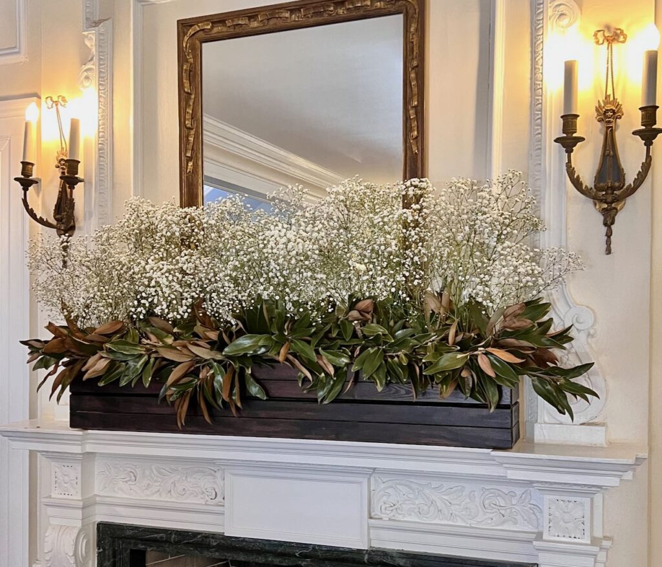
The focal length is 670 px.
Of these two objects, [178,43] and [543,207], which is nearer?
[543,207]

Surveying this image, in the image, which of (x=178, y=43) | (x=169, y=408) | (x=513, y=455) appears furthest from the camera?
(x=178, y=43)

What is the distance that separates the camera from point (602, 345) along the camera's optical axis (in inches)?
70.8

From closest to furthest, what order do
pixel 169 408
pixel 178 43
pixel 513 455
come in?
pixel 513 455
pixel 169 408
pixel 178 43

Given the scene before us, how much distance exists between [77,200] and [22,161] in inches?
8.3

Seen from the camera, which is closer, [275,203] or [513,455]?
[513,455]

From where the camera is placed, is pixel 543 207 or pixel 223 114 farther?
pixel 223 114

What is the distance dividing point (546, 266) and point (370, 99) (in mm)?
729

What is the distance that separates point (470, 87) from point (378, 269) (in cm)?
66

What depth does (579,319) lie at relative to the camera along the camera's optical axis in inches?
70.7

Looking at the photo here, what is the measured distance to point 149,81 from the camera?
2336mm

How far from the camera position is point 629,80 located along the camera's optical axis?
5.90 ft

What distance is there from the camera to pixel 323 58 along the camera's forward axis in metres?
2.11

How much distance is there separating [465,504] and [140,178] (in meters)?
1.49

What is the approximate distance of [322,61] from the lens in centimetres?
211

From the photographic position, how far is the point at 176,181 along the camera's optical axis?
2.29 meters

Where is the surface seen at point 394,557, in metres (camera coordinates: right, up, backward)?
(0.17, -0.74, -1.82)

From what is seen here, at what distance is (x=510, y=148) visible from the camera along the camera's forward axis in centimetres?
193

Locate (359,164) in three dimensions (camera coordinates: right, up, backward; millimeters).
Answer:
(86, 364, -2055)

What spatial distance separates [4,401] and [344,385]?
5.14 feet

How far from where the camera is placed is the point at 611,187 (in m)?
1.78

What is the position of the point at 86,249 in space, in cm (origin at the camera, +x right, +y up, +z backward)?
(-80, 11, -219)

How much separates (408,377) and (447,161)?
692 millimetres
